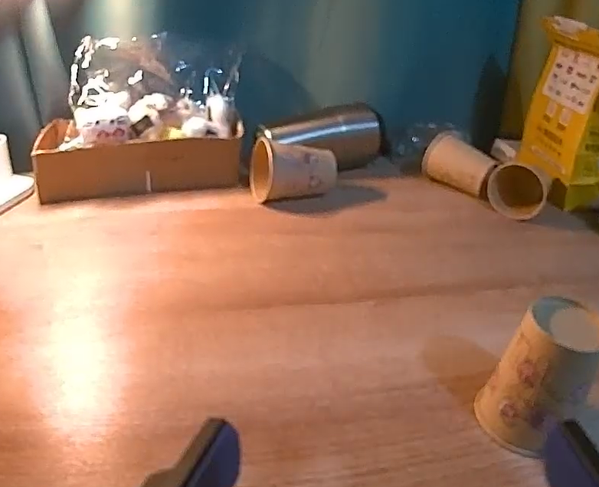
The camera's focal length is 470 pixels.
The spot at 199,306 or the spot at 546,373: which one is nearer the camera? Return JSON.

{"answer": "spot at 546,373"}

The spot at 242,2 or the spot at 442,396: which one is nearer the camera? Return JSON.

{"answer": "spot at 442,396"}

The spot at 548,114 or the spot at 428,343: which one is nearer the camera? Return JSON.

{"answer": "spot at 428,343"}

Camera distance of the spot at 188,83 in centimeters? Return JSON.

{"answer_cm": 57.8}

